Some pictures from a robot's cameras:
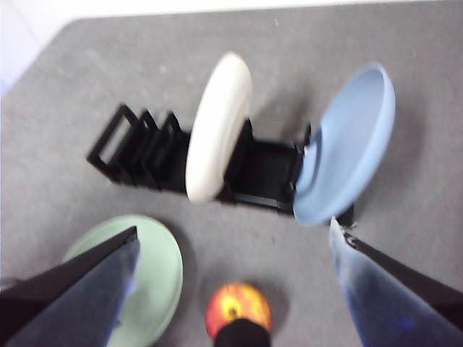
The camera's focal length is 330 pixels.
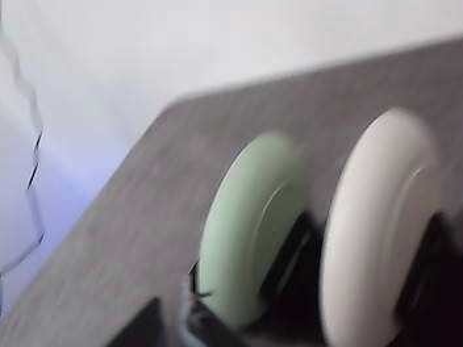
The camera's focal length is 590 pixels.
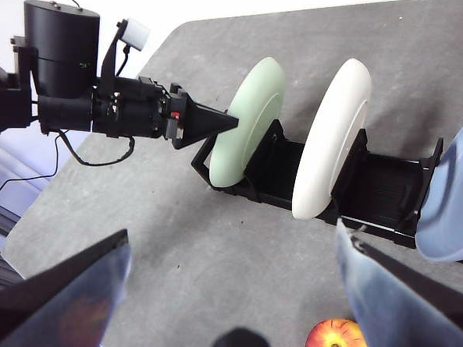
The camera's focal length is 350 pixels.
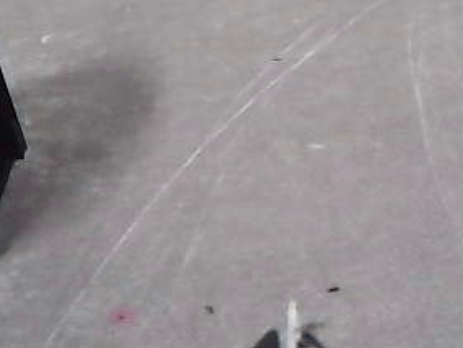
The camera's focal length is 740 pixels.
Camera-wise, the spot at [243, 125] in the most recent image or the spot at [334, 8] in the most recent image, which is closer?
The spot at [243, 125] in the most recent image is nearer.
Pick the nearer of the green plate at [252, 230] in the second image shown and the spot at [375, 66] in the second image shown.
Looks like the green plate at [252, 230] in the second image shown.
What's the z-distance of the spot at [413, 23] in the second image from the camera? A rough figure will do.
About 85 centimeters from the camera.
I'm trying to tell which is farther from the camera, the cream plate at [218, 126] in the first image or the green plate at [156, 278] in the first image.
The green plate.
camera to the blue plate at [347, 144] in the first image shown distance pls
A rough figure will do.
40 centimeters or so.
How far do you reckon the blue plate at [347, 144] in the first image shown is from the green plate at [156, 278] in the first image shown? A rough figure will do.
Close to 32 centimeters.
